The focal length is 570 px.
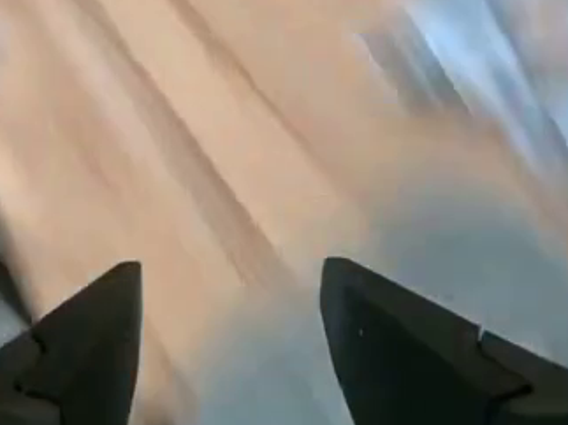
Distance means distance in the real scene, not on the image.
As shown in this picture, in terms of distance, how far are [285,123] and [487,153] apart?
3.60 inches

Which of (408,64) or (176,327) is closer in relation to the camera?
(408,64)

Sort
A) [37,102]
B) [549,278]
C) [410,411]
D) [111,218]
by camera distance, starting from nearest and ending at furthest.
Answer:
[410,411] < [549,278] < [111,218] < [37,102]

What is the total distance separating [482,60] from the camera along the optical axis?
233 millimetres

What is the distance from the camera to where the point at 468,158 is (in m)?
0.239

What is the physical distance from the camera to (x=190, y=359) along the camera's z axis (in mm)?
311

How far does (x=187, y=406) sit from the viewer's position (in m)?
0.312

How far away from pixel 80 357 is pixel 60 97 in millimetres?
355

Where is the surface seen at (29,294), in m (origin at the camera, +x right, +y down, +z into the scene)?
(-0.187, 0.061, 0.393)

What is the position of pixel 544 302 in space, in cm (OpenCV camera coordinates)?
(9.1, 3.2, 22.6)

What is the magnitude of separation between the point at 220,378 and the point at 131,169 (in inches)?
5.27

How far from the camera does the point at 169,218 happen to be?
32.0 cm

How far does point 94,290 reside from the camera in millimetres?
85

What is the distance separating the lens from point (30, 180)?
0.395 meters

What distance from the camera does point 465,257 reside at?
0.786 ft

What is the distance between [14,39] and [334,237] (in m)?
0.308

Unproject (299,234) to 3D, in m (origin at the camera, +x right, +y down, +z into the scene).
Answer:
(0.006, 0.010, 0.277)

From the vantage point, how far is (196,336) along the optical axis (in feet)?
1.018

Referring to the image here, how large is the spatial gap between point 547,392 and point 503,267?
0.577ft

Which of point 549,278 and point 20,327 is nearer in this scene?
point 549,278

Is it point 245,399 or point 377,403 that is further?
point 245,399

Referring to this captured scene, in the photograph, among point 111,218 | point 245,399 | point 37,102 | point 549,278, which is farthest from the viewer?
point 37,102

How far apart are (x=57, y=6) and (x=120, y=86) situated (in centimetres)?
9.9
